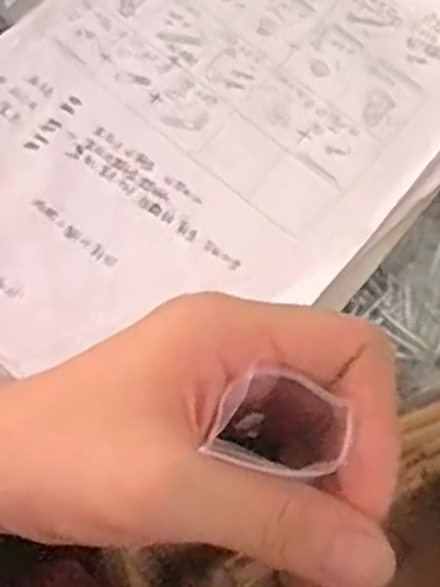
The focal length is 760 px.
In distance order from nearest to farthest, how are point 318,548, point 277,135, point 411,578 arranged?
1. point 318,548
2. point 411,578
3. point 277,135

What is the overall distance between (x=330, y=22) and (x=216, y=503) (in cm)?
30.3

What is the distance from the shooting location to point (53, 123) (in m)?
0.393

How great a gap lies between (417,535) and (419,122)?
0.206 metres

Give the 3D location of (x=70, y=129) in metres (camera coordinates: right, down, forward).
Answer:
(-0.077, -0.085, 0.392)

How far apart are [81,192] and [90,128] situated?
35mm

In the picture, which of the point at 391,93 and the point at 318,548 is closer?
the point at 318,548

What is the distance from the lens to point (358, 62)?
16.11 inches

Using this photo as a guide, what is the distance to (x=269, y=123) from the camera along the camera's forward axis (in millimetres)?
396

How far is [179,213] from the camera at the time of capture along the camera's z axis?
1.256 feet

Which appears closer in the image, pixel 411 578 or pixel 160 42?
pixel 411 578

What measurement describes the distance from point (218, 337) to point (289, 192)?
0.191 metres

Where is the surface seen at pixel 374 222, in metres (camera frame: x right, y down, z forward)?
(0.078, -0.036, 0.383)

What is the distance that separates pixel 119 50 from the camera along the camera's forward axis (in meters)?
0.404

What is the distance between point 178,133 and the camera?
39.3 centimetres

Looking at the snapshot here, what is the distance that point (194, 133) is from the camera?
39.2 cm

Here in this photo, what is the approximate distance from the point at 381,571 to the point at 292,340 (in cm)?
6.5

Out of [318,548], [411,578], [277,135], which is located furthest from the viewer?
[277,135]

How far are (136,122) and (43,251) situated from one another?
0.276 feet

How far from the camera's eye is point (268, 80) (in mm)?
403

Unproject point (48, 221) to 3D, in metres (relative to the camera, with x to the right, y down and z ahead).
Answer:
(-0.085, -0.036, 0.379)

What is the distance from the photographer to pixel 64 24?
40.4cm

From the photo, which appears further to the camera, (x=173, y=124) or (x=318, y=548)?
(x=173, y=124)
